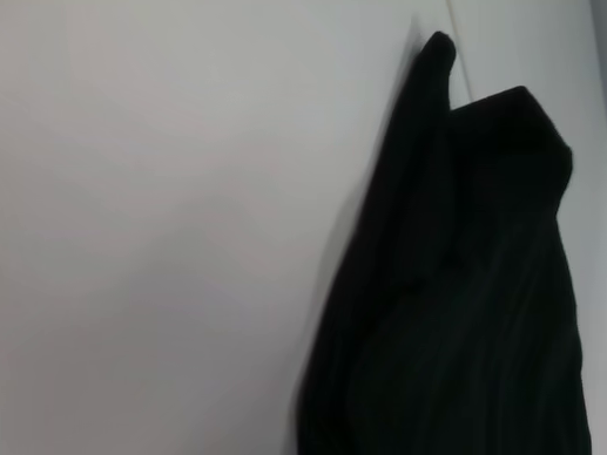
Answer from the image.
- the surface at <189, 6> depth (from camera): 14.6 centimetres
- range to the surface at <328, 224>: 19.8 centimetres
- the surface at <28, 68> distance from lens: 10.7 centimetres
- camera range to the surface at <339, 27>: 21.6 centimetres
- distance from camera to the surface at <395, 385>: 17.9 centimetres
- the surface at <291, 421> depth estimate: 17.2 centimetres
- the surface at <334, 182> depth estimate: 20.4 centimetres
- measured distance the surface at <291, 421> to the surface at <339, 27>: 11.6 centimetres
